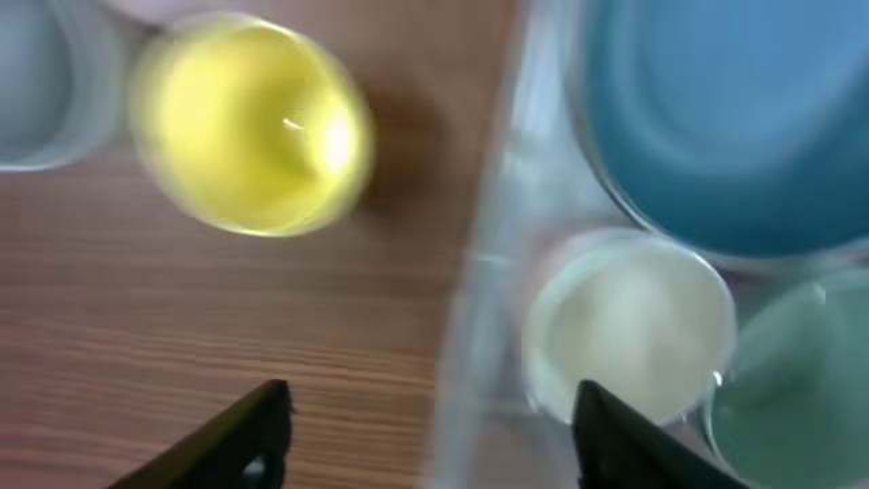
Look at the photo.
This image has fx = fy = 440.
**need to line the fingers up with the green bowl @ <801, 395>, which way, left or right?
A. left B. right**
B. right

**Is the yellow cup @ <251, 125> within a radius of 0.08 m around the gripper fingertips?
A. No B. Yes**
A. No

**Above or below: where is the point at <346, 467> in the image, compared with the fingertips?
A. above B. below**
B. below

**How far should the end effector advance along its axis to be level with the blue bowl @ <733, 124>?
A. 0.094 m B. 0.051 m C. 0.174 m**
C. 0.174 m

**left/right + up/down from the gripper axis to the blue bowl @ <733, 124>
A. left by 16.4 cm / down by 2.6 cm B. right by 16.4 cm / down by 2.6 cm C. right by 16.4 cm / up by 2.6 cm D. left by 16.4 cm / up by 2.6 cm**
C. right by 16.4 cm / up by 2.6 cm

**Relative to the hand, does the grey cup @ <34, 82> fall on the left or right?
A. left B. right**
A. left

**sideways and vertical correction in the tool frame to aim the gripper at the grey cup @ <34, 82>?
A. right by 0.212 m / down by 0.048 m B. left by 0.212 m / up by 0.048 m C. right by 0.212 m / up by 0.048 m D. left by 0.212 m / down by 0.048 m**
B. left by 0.212 m / up by 0.048 m

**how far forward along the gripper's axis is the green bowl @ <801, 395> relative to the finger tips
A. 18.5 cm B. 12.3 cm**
B. 12.3 cm

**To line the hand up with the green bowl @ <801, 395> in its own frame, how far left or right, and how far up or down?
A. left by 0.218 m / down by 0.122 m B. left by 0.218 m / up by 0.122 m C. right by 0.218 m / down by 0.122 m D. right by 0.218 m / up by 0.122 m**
C. right by 0.218 m / down by 0.122 m

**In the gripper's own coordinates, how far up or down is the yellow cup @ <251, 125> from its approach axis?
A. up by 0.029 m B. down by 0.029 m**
A. up by 0.029 m

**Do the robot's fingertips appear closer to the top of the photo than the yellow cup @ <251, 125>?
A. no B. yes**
A. no

